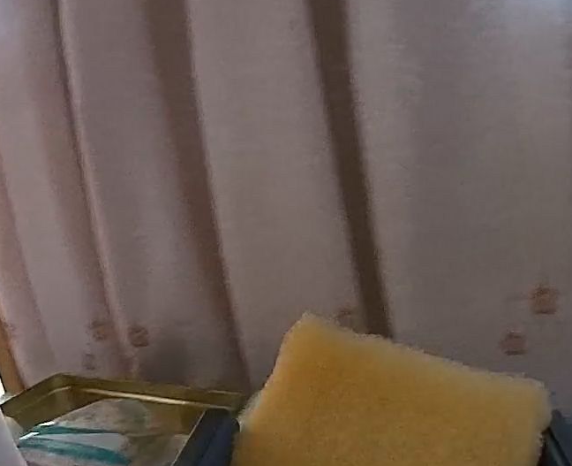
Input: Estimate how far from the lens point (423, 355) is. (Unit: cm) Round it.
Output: 11 centimetres
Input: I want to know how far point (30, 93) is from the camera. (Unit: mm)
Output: 384 millimetres
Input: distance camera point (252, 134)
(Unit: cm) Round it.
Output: 33 centimetres
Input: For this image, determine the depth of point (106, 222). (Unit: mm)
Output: 373 millimetres
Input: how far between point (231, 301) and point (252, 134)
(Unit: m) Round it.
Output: 0.12 metres
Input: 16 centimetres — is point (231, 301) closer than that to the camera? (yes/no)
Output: no
